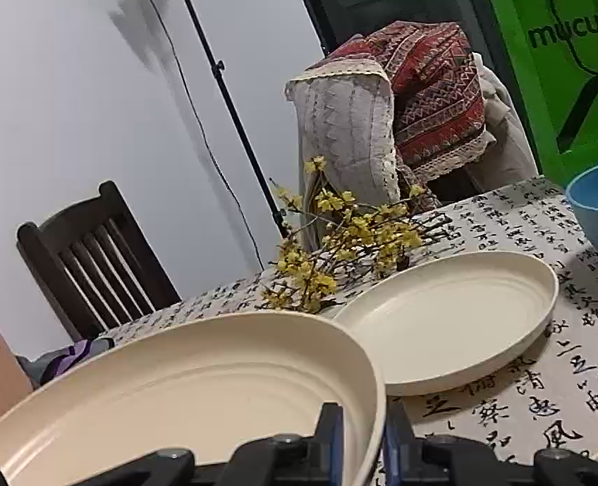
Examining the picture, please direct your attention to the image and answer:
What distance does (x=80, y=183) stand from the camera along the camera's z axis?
4.076 ft

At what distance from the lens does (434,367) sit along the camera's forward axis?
0.378 metres

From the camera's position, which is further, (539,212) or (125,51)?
(125,51)

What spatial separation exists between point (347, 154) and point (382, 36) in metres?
0.334

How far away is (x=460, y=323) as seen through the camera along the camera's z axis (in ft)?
1.397

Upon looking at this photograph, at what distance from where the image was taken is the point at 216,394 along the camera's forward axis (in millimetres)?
202

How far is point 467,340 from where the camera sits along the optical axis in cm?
39.8

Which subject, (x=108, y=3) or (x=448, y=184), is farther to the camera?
(x=108, y=3)

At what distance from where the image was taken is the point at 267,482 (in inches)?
3.12

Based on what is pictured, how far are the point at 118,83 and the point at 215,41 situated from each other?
1.363 ft

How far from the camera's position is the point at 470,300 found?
453mm

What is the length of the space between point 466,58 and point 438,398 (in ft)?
3.342

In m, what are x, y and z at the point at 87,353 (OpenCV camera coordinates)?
(-0.332, 0.163, 0.756)

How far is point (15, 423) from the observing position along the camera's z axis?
0.674 feet

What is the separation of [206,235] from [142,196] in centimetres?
41.0

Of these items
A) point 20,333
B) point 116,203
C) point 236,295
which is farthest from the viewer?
point 116,203

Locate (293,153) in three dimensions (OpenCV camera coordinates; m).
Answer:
(-0.026, -0.340, 1.983)

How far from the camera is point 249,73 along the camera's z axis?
6.147 ft

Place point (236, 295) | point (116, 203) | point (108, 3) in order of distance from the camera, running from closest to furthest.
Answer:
point (236, 295)
point (116, 203)
point (108, 3)

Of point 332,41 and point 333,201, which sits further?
point 332,41

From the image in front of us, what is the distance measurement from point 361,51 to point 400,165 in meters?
0.317

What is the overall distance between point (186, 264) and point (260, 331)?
59.14 inches

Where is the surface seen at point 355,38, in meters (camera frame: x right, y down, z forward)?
(0.128, -0.504, 1.218)
